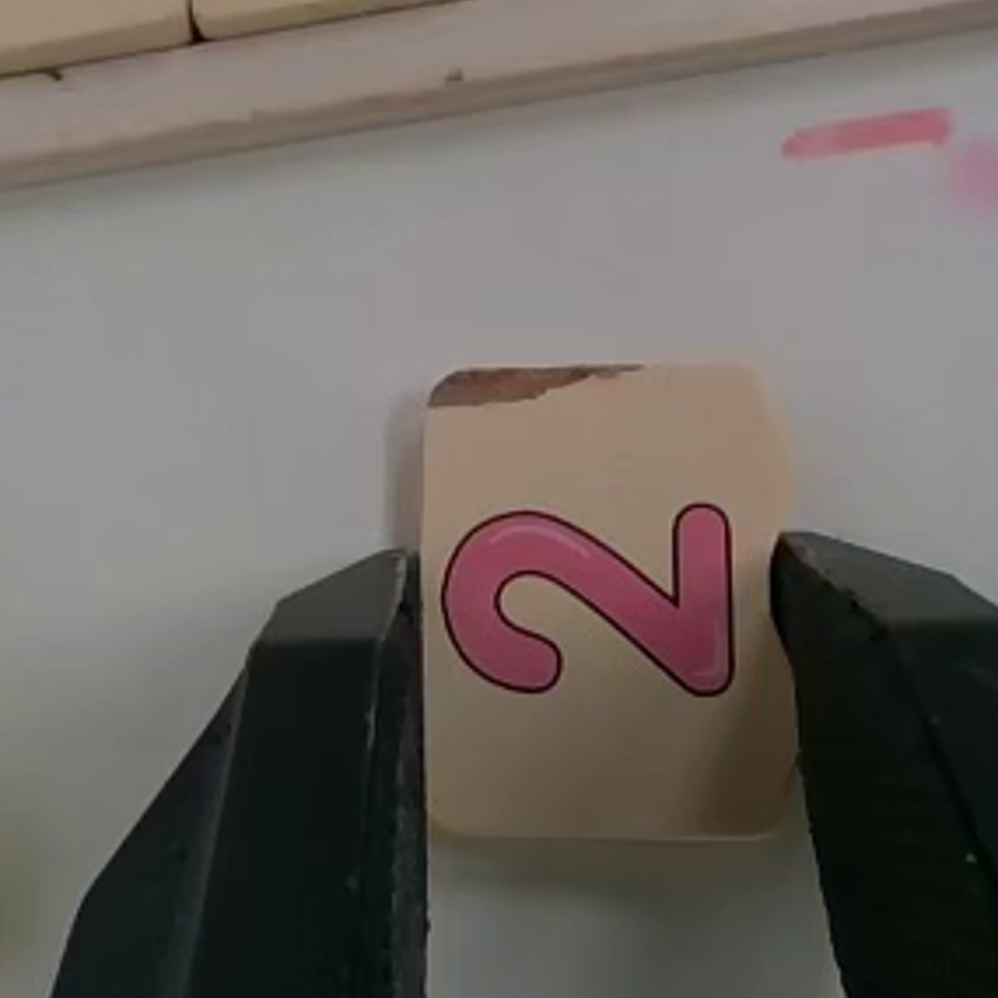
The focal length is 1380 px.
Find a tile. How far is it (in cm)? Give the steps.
Pixel: (607, 688)
Endpoints: (603, 370), (610, 839)
Size in the image = √((610 - 603)² + (839 - 370)²) = 469 px
Physical size ≈ 3.4 cm
Distance from the camera = focal length × physical size / size in the image = 1380 × 3.4 / 469 = 10.0 cm
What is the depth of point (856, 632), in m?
0.084
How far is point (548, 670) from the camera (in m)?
0.097
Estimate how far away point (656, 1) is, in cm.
11.9
